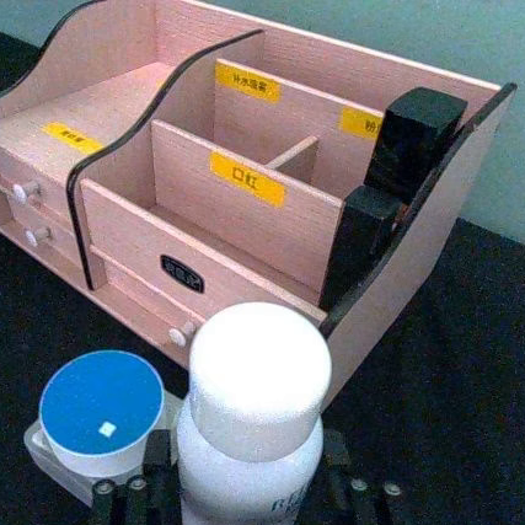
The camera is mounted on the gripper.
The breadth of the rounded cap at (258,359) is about 33 millimeters.
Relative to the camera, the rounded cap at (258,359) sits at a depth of 115 millimeters.
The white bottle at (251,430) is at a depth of 113 millimeters.
